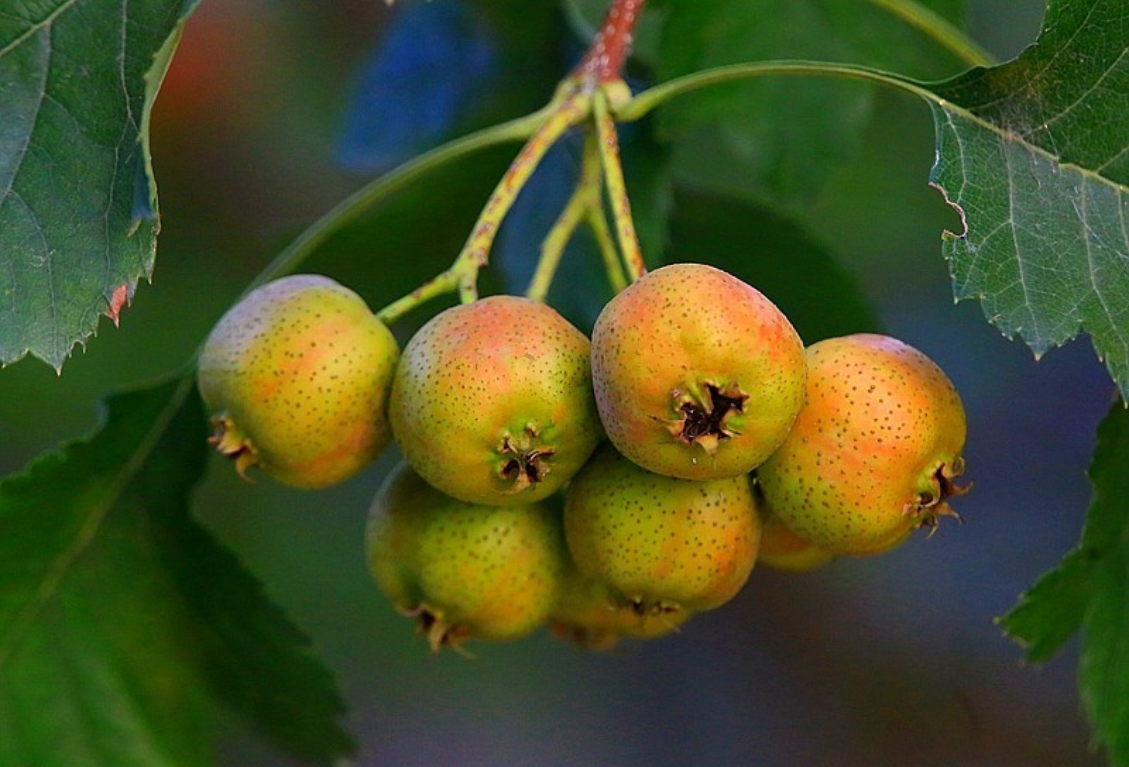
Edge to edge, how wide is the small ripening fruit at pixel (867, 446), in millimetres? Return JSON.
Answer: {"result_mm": 16}
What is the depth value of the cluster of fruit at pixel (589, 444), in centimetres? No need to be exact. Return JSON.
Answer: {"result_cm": 15}
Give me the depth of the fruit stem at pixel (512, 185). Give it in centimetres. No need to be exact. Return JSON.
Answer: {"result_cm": 16}
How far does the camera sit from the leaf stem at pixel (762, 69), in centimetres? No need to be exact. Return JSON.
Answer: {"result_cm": 16}
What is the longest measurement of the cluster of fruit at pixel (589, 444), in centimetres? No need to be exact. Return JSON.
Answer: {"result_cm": 6}
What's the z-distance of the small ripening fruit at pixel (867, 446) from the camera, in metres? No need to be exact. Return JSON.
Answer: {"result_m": 0.15}
